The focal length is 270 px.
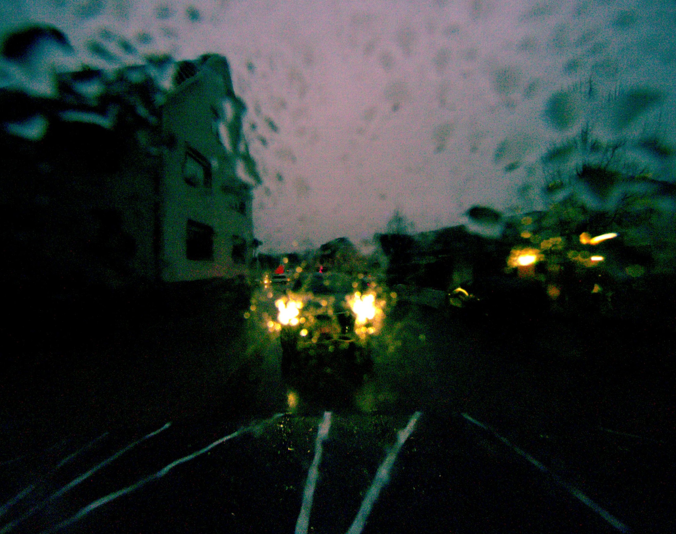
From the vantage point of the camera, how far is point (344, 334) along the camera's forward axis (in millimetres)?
4811

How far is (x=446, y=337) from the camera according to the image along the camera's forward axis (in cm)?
723

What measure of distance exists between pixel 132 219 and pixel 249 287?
7.68 metres

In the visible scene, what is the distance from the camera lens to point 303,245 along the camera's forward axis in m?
47.1

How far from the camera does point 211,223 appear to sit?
11.2 metres

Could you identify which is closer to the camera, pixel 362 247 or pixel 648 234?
pixel 648 234

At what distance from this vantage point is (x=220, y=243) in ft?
39.0

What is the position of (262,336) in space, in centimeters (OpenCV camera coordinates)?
(-215, 196, 734)

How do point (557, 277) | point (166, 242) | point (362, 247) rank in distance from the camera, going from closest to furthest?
1. point (166, 242)
2. point (557, 277)
3. point (362, 247)

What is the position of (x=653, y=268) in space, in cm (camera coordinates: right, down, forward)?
(2252, 16, 2003)

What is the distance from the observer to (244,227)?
49.4ft

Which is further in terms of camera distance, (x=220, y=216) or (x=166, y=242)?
(x=220, y=216)

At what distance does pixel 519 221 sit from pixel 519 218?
1.09ft

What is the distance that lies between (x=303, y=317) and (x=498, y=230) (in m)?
42.3

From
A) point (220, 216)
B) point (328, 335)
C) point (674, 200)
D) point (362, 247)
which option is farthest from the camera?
point (362, 247)

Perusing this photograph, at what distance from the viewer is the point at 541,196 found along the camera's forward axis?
7878mm

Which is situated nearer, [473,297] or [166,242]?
[166,242]

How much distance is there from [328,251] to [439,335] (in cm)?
6773

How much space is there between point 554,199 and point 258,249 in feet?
44.0

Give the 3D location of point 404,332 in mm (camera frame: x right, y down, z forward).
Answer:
(1911, 1905, 7765)

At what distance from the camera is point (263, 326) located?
29.0ft

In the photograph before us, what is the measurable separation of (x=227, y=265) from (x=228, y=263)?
0.25 metres

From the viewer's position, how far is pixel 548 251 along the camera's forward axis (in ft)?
47.6
